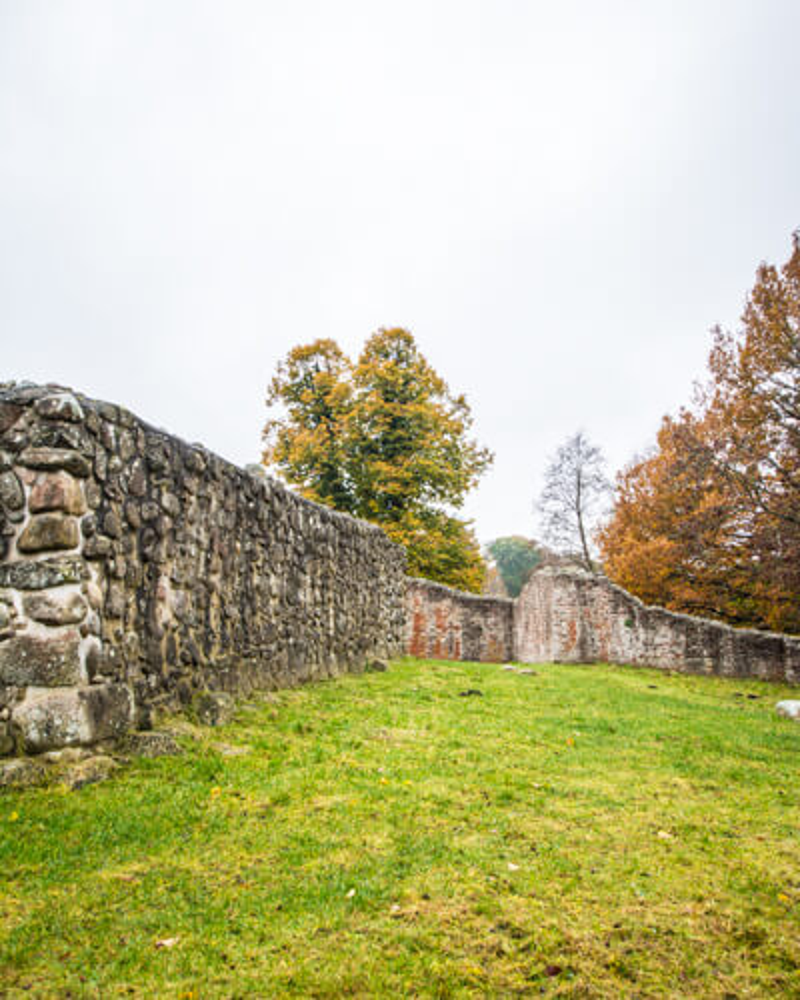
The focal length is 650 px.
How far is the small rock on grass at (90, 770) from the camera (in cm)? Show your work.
Endpoints: (61, 782), (118, 764)
Physical size ≈ 34.4 cm
Size in the image = √((118 − 61)² + (782 − 764)²) = 60 px
Distance = focal length × physical size / size in the image = 650 × 34.4 / 60 = 372.7 cm
